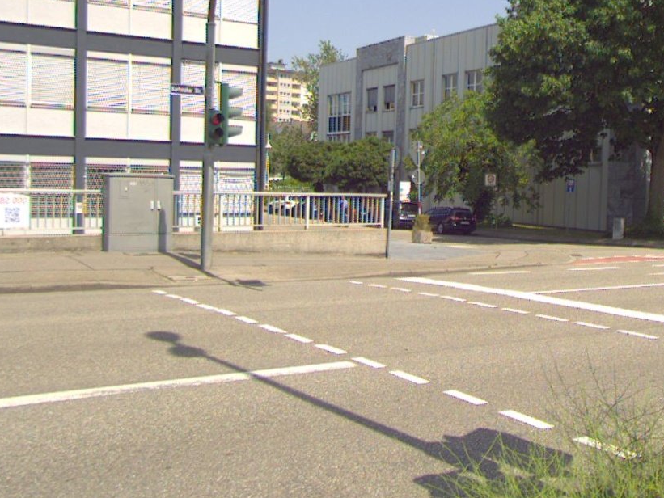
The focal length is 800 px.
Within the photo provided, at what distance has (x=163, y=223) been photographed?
17.3 meters

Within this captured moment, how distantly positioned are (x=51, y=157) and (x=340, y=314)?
2061cm

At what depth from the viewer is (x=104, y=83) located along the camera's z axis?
28.3 meters

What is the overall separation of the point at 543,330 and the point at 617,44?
901 inches

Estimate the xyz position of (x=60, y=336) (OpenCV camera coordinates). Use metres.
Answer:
(-2.68, 0.83, 8.24)

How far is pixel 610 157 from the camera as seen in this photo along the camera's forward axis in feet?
146

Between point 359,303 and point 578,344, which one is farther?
point 359,303

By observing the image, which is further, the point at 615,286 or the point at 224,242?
the point at 224,242

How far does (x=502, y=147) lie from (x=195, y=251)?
31783 mm

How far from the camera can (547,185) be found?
49.4m

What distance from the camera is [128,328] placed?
350 inches

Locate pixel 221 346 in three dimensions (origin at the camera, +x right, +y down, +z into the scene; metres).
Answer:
(-1.04, 0.89, 7.82)

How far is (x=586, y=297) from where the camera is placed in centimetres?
1173

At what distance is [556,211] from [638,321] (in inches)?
1605

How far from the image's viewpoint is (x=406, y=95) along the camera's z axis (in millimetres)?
64462

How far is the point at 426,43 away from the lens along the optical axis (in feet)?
201

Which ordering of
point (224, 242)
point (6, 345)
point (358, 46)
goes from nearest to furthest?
point (6, 345), point (224, 242), point (358, 46)

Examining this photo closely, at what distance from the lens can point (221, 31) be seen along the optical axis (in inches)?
1168

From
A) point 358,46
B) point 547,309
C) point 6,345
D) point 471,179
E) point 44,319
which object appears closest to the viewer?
point 6,345

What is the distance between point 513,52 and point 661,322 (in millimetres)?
24996

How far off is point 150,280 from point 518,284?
20.2 feet

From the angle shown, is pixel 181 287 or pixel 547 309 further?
pixel 181 287

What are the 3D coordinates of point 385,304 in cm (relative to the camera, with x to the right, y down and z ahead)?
(74, 72, 1083)
